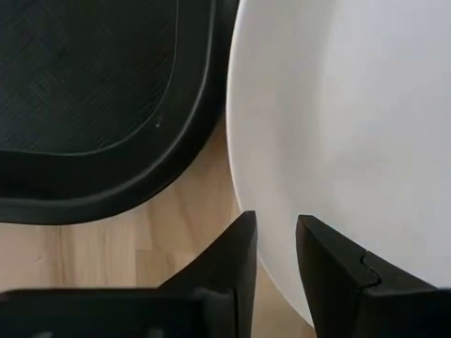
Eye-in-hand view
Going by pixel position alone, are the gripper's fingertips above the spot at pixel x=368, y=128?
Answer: no
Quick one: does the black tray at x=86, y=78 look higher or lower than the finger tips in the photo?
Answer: higher
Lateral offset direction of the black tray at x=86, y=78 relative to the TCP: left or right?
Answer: left
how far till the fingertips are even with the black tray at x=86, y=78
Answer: 1.2 inches
